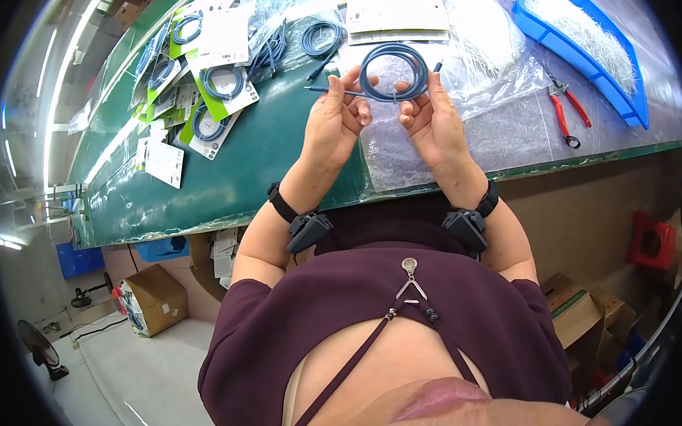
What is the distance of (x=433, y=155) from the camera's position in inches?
10.61

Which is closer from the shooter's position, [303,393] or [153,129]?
[303,393]

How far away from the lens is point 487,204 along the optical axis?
259 millimetres

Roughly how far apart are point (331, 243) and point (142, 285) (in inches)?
68.42

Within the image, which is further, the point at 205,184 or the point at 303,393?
the point at 205,184

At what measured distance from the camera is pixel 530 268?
0.263 m

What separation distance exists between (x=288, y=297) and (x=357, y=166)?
0.238m

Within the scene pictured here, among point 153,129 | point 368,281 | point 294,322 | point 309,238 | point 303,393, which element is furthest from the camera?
point 153,129

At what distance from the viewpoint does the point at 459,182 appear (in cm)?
26.4

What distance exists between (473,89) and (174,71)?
548 millimetres

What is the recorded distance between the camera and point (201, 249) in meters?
0.960

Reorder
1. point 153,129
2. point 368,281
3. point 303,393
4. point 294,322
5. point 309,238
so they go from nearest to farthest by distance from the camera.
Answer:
1. point 303,393
2. point 294,322
3. point 368,281
4. point 309,238
5. point 153,129

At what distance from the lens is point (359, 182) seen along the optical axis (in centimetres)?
36.9

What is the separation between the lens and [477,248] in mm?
272

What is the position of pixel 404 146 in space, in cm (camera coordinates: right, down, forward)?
(10.0, -10.4, 34.3)

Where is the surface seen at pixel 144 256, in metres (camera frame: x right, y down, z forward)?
(-1.078, 0.252, 0.914)

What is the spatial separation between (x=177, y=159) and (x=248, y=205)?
0.818 feet

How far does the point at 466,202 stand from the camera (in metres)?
0.275

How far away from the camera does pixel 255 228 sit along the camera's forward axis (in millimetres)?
341

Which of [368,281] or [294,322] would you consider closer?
[294,322]

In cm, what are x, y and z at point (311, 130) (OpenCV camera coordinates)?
(-3.6, -10.0, 27.0)

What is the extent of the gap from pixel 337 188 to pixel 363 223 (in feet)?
0.256

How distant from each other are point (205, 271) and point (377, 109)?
1.074 m
